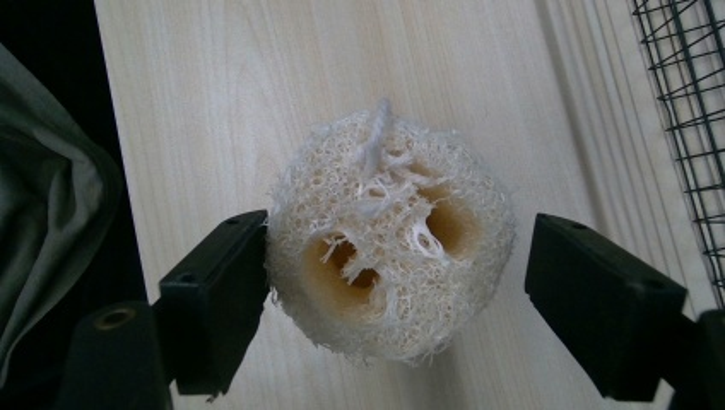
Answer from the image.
Which lies at a shorter distance from the camera: the point at column 245, row 168 or the loofah sponge seen at column 389, row 238? loofah sponge seen at column 389, row 238
The point at column 647, row 291 and the point at column 29, row 117: which is further from the camera? point at column 29, row 117
Find the distance between the point at column 31, row 234 and the camera. Give it in mm. No need to be exact. 266
Range to the point at column 43, row 139? Give it in mm. No need to be exact. 274
From where this photo was taken, how far away is the point at column 226, row 23? Give it in mm. No need to be exact. 179
what is distance of the point at column 325, row 36 to the camera
Give it in mm. No need to be exact. 175
need distance the point at column 226, row 23 to the loofah sponge seen at column 389, row 238
Give it in mm. No need to be exact. 150
What's the straight distance from the point at column 325, row 36 over to the point at column 31, row 234? Give it in mm. No need to be exact. 259
